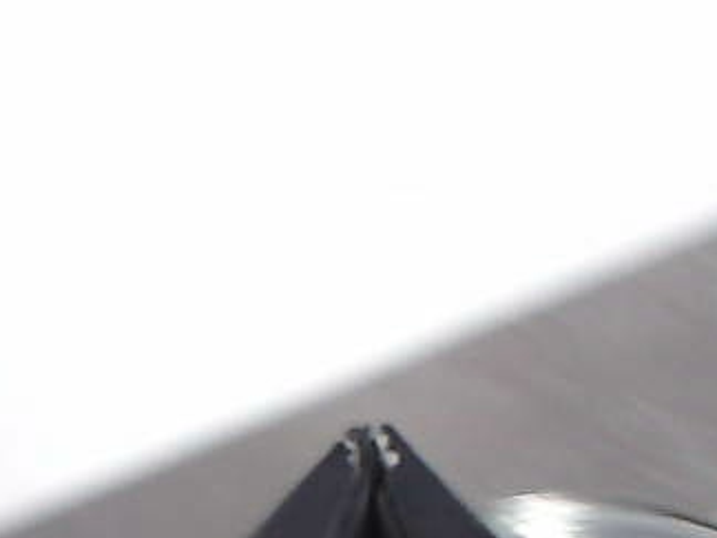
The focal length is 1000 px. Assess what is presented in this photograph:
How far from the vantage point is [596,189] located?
98.1 cm

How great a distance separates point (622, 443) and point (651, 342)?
0.15 metres

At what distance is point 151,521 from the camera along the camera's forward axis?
77.3cm

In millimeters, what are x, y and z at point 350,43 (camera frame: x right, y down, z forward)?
(-6, -183, 808)

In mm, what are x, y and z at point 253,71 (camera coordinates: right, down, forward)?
(-82, -154, 782)

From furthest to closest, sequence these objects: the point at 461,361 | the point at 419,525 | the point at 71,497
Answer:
the point at 461,361, the point at 71,497, the point at 419,525

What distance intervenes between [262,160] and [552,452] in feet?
1.06

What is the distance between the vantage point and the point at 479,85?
873 mm

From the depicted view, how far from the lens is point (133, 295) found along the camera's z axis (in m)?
0.80

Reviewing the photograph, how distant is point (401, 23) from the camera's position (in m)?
0.82

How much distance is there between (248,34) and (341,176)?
0.15m

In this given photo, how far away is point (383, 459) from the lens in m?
0.12

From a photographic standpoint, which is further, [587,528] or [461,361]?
[461,361]

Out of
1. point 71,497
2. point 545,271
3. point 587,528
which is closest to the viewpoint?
point 587,528

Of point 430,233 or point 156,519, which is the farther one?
point 430,233

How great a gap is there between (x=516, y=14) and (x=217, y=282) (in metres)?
0.34

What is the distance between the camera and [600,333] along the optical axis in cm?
90.5

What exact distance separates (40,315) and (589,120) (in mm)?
520

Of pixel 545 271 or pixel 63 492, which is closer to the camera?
pixel 63 492

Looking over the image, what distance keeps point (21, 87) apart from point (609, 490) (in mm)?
506

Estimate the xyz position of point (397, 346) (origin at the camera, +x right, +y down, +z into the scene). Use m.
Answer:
(0.036, 0.073, 0.939)

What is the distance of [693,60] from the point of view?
962mm

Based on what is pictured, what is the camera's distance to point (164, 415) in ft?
2.79
